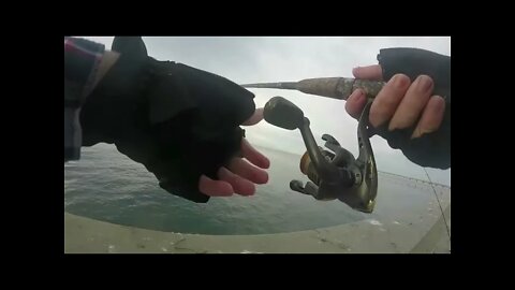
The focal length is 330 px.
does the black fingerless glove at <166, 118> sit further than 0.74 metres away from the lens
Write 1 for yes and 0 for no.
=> 0
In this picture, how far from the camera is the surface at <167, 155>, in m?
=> 0.358 metres.
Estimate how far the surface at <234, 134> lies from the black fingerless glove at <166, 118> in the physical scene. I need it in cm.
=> 7.8 centimetres.
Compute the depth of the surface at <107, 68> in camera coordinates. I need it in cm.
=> 32.0 centimetres.
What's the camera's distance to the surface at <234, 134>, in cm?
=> 37.2 centimetres.
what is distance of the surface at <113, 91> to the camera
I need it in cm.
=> 32.2 centimetres.
